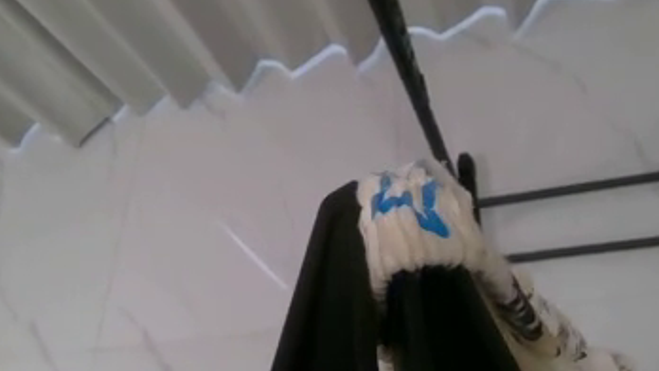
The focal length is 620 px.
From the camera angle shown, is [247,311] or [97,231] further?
[97,231]

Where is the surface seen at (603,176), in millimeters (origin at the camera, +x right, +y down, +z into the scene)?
(575, -16, 1297)

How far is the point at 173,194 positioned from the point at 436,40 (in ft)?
2.688

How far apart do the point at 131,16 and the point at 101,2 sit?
3.19 inches

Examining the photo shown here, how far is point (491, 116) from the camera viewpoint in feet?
4.823

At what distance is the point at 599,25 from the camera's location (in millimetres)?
1495

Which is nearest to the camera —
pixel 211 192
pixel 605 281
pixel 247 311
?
pixel 605 281

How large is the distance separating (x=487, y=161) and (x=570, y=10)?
18.37 inches

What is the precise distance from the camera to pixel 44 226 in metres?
1.793

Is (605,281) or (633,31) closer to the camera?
(605,281)

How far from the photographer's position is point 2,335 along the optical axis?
5.310ft

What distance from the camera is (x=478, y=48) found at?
158.5 centimetres

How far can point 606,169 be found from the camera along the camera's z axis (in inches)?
51.31

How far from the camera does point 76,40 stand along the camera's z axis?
5.430 feet

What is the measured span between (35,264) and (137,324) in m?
0.448

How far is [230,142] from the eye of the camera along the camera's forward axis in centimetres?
171.5

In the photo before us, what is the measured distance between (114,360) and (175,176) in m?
0.525

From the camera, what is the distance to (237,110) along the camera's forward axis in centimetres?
176.4

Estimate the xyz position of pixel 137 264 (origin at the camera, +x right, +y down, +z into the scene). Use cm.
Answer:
(-50.4, 21.0, 159.8)

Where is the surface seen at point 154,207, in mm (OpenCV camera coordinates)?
(-480, 63, 1683)

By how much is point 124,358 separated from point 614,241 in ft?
3.708

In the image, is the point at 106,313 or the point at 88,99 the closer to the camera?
the point at 106,313

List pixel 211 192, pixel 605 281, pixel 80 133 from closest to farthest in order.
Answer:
pixel 605 281 < pixel 211 192 < pixel 80 133
